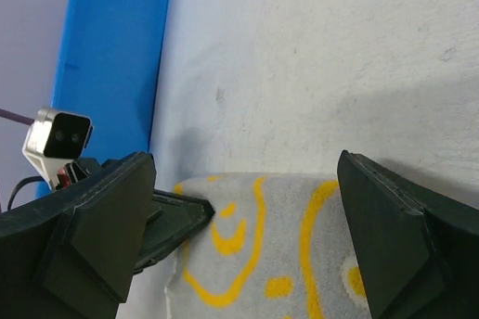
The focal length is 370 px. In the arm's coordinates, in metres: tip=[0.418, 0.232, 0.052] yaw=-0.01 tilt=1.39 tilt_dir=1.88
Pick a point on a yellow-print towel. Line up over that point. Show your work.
Yellow-print towel: at (272, 266)
Spot straight below the gripper: (333, 167)
Error right in the picture ≈ -0.056 m
Error up in the picture ≈ -0.048 m
Picture right, in the arm's axes = (cos(yaw), sin(yaw)) = (cos(-0.01), sin(-0.01)) = (1.000, -0.010)
Picture up, in the arm's axes = (-sin(yaw), cos(yaw)) = (0.010, 1.000)
Move = error right × picture right + error up × picture up = -0.056 × (1.000, -0.010) + (-0.048) × (0.010, 1.000) = (-0.056, -0.047) m
Goal = tip + move = (0.418, 0.232) + (-0.056, -0.047) = (0.362, 0.185) m
Distance to move = √((-0.056)² + (-0.047)²) = 0.073 m
Already lined up (within 0.02 m)? 0.073 ≥ 0.02, so no
